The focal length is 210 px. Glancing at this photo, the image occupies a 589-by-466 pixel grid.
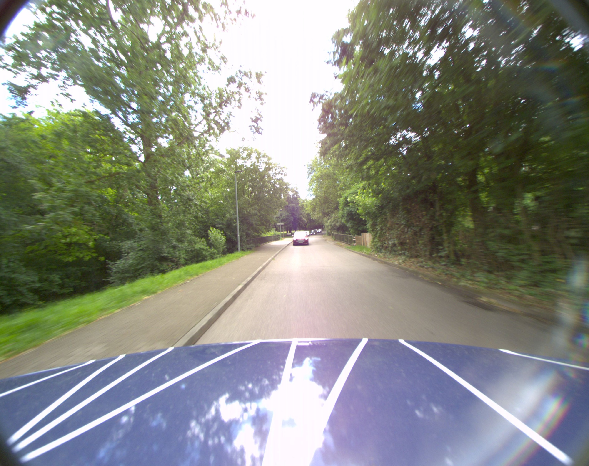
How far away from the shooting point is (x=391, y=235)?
1071 centimetres

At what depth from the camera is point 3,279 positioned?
1149 cm

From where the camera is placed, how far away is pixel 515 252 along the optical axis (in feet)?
16.7

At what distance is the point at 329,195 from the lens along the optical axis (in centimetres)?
3842

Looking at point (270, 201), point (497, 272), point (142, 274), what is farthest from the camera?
point (270, 201)

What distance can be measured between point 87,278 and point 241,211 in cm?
1259

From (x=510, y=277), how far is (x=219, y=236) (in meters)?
14.5

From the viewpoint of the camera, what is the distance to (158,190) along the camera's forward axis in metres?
12.5

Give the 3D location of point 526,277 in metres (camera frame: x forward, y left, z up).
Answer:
(4.28, -4.78, -0.87)

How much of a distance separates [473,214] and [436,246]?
1683 millimetres

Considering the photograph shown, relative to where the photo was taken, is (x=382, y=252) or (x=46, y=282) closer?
(x=382, y=252)

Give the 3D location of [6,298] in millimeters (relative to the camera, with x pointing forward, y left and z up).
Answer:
(11105, 15530, -3374)

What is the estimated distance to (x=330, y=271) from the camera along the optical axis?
877 cm

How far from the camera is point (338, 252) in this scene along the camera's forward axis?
16.1 meters

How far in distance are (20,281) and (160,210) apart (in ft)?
27.7

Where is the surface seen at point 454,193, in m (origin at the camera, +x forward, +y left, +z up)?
(5.89, -4.51, 1.19)

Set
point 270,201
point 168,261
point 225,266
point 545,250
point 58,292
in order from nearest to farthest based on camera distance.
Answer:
point 545,250 → point 225,266 → point 168,261 → point 58,292 → point 270,201

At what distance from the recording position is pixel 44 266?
599 inches

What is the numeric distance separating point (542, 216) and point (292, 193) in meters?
62.2

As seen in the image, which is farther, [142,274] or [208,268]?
[142,274]

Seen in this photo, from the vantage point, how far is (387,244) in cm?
1106

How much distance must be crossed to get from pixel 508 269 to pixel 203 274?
9.21 meters
